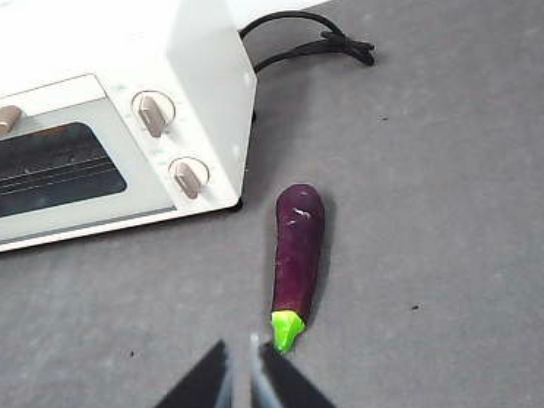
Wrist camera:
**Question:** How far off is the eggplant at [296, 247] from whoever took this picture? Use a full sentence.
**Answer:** Looking through the camera, the eggplant at [296, 247] is about 55.1 cm away.

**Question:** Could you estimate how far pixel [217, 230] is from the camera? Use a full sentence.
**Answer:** Pixel [217, 230] sits 64.9 cm from the camera.

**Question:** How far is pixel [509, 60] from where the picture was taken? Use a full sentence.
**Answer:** Pixel [509, 60] lies at roughly 69.2 cm from the camera.

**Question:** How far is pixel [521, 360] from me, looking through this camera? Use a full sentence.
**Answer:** From the viewpoint of this photo, pixel [521, 360] is 45.9 cm away.

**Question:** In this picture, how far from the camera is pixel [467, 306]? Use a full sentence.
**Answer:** Pixel [467, 306] lies at roughly 50.3 cm from the camera.

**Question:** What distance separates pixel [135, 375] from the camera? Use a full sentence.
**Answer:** Seen from the camera, pixel [135, 375] lies at a depth of 55.3 cm.

